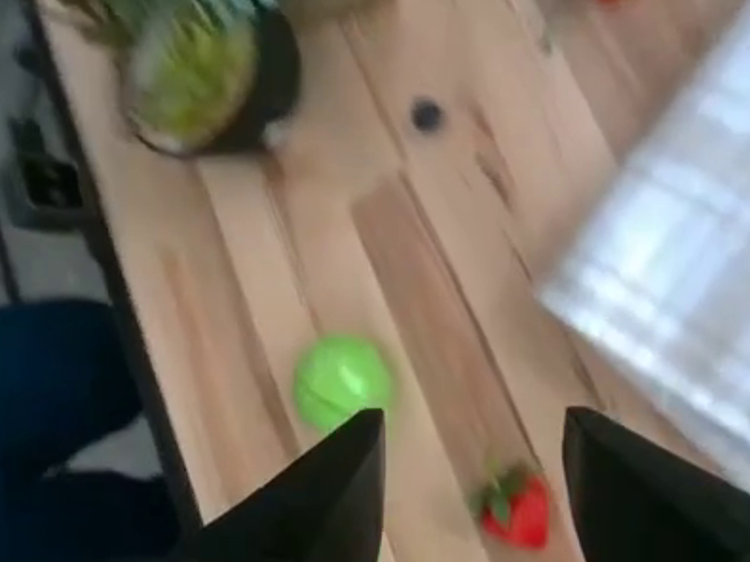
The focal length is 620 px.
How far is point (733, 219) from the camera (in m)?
0.226
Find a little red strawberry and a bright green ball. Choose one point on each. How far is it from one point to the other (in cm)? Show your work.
Little red strawberry: at (517, 511), depth ~ 26.3 cm
Bright green ball: at (340, 382), depth ~ 29.5 cm
Gap in the image plane ~ 9.5 cm
Depth gap = 29.5 - 26.3 = 3.2 cm
Distance = sqrt(gap in the image plane**2 + depth gap**2) = sqrt(9.5**2 + 3.2**2) = 10.0 cm
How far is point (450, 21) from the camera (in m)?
0.304
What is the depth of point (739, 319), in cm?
22.7
